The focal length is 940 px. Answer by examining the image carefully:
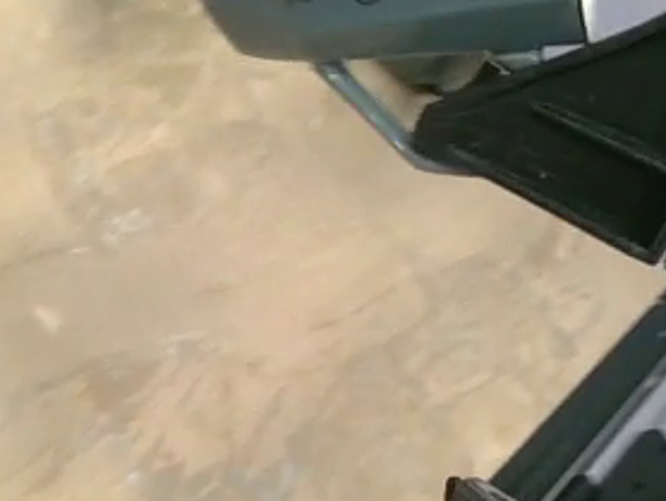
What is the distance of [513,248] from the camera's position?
61.5cm

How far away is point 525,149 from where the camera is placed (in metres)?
0.28

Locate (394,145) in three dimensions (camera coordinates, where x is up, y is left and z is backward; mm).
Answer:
(33, -19, -303)

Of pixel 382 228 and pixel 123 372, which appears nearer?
pixel 123 372

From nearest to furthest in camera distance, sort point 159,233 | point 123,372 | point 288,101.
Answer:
point 123,372
point 159,233
point 288,101

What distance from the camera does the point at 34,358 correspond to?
409mm

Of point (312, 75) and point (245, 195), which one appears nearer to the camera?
point (245, 195)

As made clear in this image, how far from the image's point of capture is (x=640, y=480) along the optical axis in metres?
0.58

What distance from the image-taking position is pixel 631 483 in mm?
574

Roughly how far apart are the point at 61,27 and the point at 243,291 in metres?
0.17

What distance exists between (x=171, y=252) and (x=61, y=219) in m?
0.06

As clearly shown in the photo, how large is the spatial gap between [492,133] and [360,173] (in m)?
0.28

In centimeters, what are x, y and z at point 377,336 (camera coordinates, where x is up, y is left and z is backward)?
(-4.9, -2.4, -52.5)

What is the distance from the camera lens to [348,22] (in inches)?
10.81

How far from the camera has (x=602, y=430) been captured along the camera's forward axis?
59.5 centimetres

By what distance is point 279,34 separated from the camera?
0.29m

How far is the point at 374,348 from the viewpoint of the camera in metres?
0.52

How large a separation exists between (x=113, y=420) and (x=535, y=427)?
267 millimetres

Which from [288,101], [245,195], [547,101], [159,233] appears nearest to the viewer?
[547,101]

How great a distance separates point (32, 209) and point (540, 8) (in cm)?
27.2

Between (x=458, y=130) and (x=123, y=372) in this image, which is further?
(x=123, y=372)

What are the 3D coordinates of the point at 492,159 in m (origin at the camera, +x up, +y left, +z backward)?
(0.026, -0.046, -0.285)

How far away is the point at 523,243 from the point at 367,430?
0.19 metres
